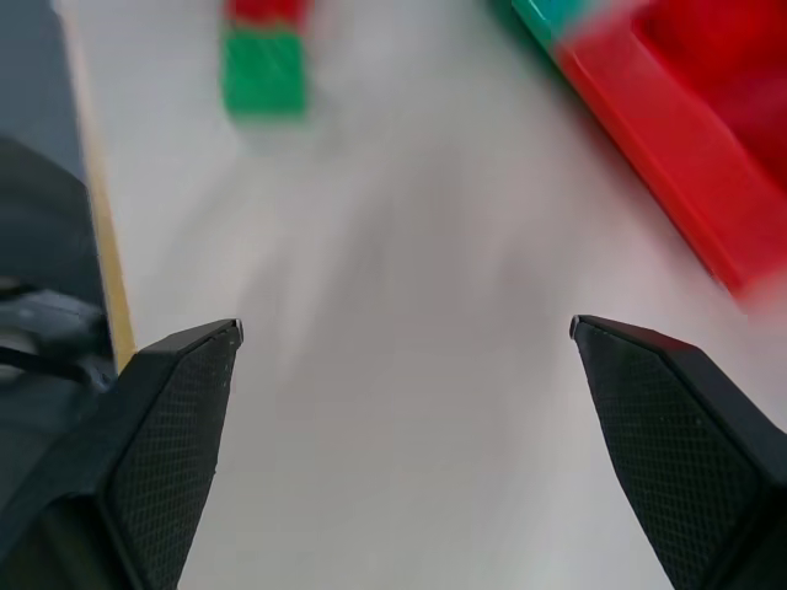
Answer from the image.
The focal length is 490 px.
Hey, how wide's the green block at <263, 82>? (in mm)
The real-world width of the green block at <263, 82> is close to 30 mm.
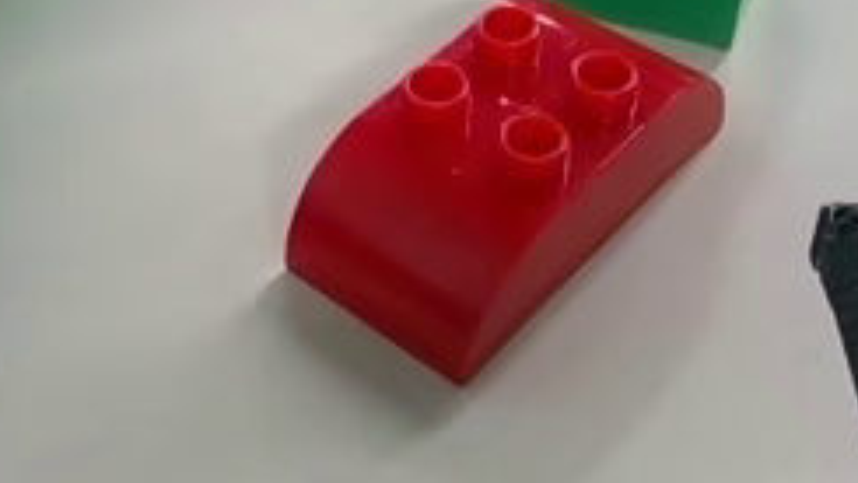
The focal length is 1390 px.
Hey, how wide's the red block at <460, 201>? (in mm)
The real-world width of the red block at <460, 201> is close to 34 mm.
